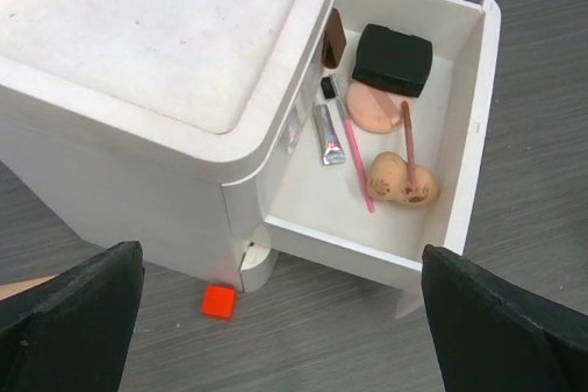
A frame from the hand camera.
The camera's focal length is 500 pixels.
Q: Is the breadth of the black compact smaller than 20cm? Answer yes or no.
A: yes
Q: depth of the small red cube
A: 43.2cm.
